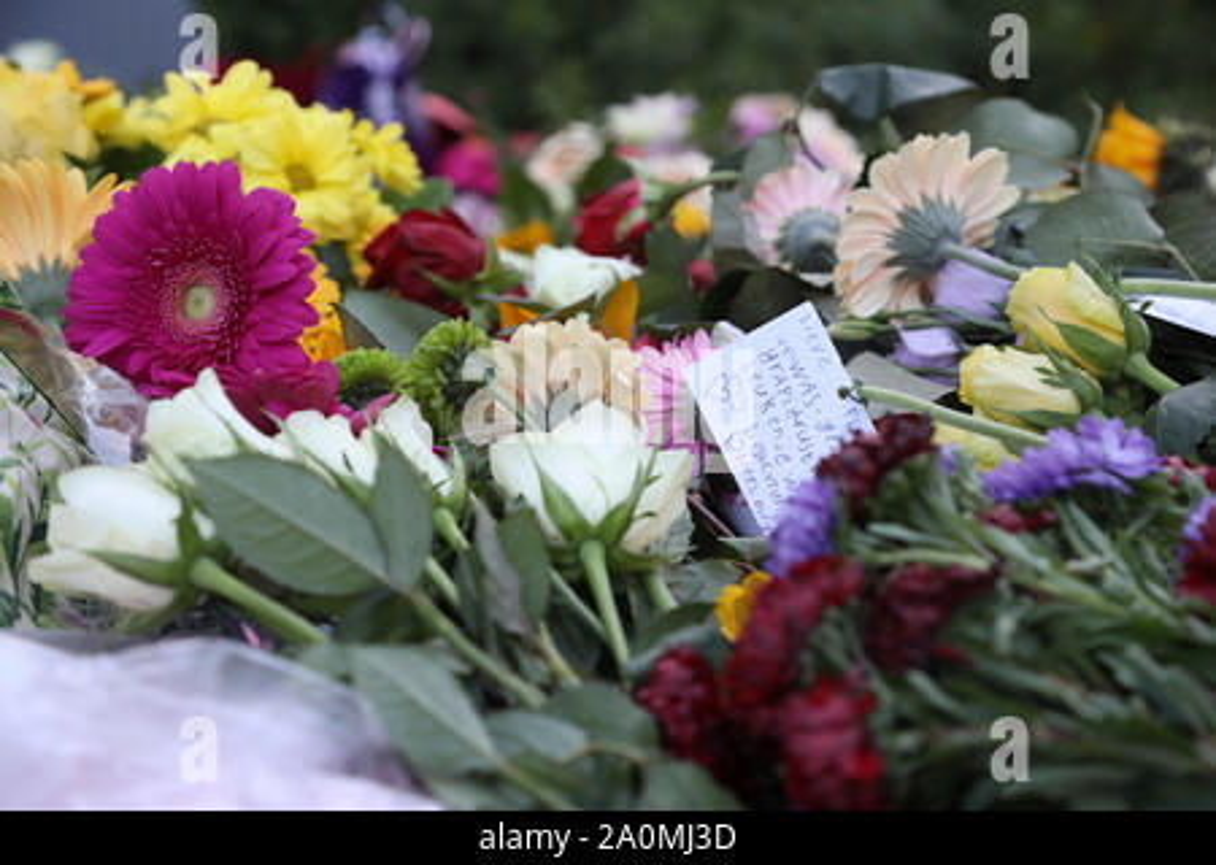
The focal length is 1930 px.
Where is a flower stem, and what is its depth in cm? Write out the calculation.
Pixel: (952, 417)
Opposite edges: (857, 387), (1044, 444)
Span in pixels = sqrt((1044 - 857)^2 + (444 - 387)^2) = 195 px
True span: about 7.0 cm
Distance from the camera = focal length * true span / span in pixels = 1930 * 7.0 / 195 = 69.3 cm
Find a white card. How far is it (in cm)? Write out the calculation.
Pixel: (776, 406)
Opposite edges: (763, 528), (793, 309)
Span in pixels = sqrt((793 - 763)^2 + (528 - 309)^2) = 221 px
True span: about 8.7 cm
Distance from the camera = focal length * true span / span in pixels = 1930 * 8.7 / 221 = 76.0 cm
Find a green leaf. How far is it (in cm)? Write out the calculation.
Pixel: (290, 525)
Opposite edges: (193, 463), (379, 579)
Span in pixels = sqrt((379 - 193)^2 + (579 - 463)^2) = 219 px
True span: about 7.1 cm
Distance from the camera = focal length * true span / span in pixels = 1930 * 7.1 / 219 = 62.6 cm
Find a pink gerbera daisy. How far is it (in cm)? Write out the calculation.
Pixel: (193, 279)
Opposite edges: (66, 317), (312, 239)
Span in pixels = sqrt((312 - 66)^2 + (317 - 239)^2) = 258 px
True span: about 10.1 cm
Distance from the camera = focal length * true span / span in pixels = 1930 * 10.1 / 258 = 75.6 cm
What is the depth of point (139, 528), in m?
0.620
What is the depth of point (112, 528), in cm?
61.9
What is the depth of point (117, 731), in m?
0.582
